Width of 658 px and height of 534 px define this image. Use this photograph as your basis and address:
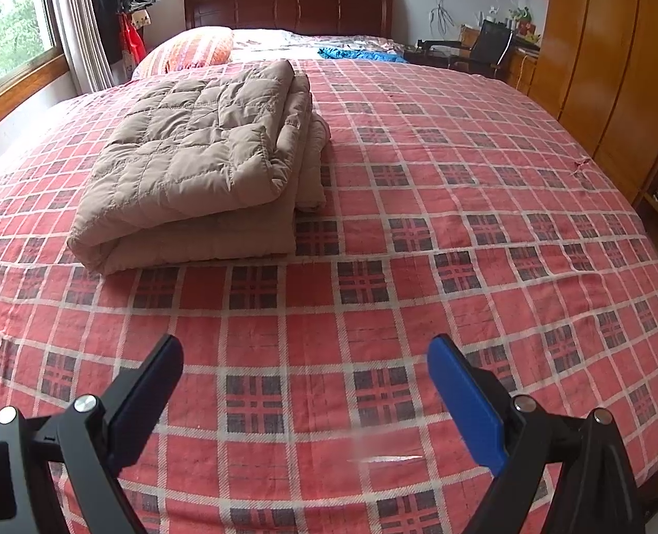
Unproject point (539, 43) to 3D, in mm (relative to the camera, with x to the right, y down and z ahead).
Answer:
(1918, -1935, 1842)

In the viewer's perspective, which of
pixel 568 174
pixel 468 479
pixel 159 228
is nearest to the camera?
pixel 468 479

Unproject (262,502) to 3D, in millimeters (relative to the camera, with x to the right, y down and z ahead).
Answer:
(-44, 170, 180)

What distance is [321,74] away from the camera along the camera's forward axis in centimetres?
65.6

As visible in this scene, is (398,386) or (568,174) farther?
(568,174)

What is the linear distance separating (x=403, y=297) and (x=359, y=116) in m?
0.357

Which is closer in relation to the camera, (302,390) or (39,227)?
(302,390)

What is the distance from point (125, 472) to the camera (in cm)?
17.5

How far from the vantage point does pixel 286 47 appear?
1906 millimetres

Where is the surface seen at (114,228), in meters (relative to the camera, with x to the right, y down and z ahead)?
(-0.188, -0.032, 0.234)

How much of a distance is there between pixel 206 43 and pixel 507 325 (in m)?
1.796

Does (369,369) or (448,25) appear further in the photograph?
(448,25)

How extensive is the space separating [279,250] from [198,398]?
5.99 inches

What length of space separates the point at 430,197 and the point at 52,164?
0.688 m

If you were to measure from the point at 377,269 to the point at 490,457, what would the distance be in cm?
24.9

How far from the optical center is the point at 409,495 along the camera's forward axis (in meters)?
0.188

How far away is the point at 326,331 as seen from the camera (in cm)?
26.9

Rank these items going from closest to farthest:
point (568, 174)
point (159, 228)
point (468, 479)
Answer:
point (468, 479), point (159, 228), point (568, 174)

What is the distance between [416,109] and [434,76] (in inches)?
10.81

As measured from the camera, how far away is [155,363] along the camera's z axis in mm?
90

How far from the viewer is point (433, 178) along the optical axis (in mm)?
408

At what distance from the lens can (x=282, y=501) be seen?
0.182 m

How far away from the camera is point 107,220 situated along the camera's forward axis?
22.5 centimetres
